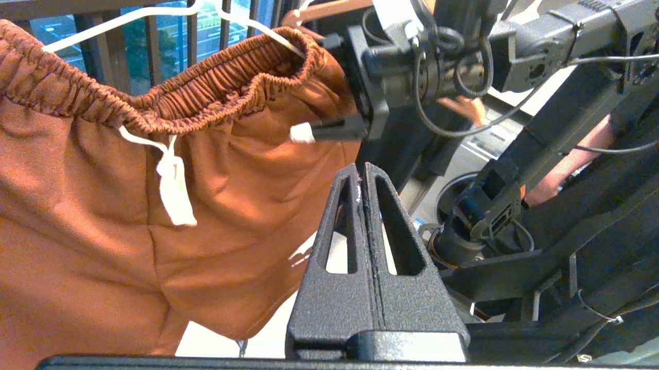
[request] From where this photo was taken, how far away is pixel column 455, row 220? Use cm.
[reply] 62.2 cm from the camera.
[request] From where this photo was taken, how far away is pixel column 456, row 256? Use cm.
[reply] 63.7 cm from the camera.
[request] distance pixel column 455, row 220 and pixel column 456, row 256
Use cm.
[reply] Somewhere around 7.2 cm.
